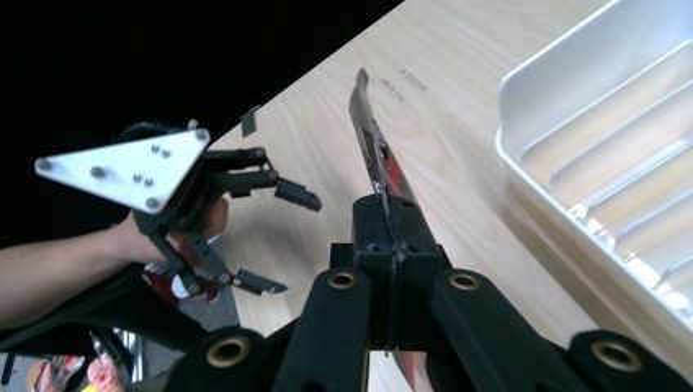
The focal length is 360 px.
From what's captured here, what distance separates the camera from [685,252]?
222 millimetres

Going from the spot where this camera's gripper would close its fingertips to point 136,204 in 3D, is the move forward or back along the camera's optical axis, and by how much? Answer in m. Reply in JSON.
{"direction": "forward", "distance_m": 0.106}

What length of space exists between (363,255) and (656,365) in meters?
0.05

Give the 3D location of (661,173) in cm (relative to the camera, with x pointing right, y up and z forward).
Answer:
(22.2, 1.5, 24.8)

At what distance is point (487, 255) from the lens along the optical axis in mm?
275

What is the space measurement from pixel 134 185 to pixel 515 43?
37.1 centimetres

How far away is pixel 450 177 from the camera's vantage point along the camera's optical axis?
1.056ft

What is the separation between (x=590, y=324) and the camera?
0.23 metres

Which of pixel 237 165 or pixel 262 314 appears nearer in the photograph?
pixel 237 165

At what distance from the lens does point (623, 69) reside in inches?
10.45

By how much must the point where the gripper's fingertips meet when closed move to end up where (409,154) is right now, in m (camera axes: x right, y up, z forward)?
(0.054, 0.048, 0.242)

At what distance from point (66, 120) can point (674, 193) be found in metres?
0.75

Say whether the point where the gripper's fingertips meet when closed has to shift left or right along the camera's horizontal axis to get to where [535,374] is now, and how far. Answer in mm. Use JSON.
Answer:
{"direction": "right", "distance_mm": 17}

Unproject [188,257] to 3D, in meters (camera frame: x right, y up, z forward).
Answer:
(-0.117, -0.046, 0.265)

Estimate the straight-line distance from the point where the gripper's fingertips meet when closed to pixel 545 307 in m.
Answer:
0.20

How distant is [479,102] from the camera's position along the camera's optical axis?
348mm

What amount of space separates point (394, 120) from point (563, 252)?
0.21 m

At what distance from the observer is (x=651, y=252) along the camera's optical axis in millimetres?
230

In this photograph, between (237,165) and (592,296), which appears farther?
(237,165)

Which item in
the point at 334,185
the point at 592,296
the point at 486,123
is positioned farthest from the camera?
the point at 334,185

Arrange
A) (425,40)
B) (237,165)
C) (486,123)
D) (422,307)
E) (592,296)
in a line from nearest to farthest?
1. (422,307)
2. (592,296)
3. (237,165)
4. (486,123)
5. (425,40)

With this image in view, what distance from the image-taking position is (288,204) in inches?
15.45

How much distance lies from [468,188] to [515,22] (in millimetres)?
207

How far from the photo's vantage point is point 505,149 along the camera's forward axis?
263mm

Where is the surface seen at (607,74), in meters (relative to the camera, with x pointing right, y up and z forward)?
(0.194, 0.090, 0.262)

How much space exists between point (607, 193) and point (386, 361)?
20.4 centimetres

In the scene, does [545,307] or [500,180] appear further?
[500,180]
